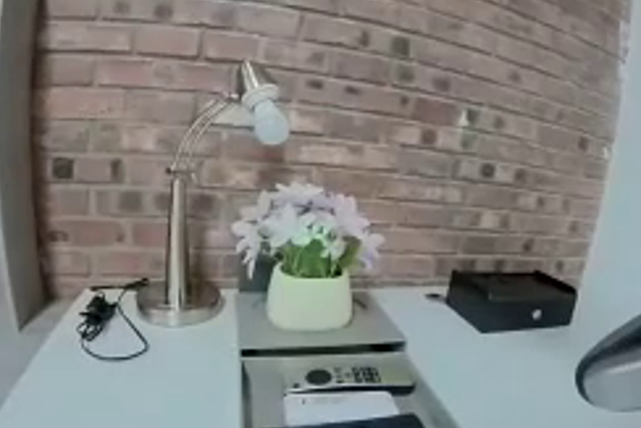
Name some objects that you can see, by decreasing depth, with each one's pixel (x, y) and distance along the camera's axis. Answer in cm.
1. silver desk lamp: [177, 300], 64.4 cm
2. black power cable: [98, 313], 56.4 cm
3. remote control: [316, 374], 50.4 cm
4. potted flower plant: [313, 237], 48.8 cm

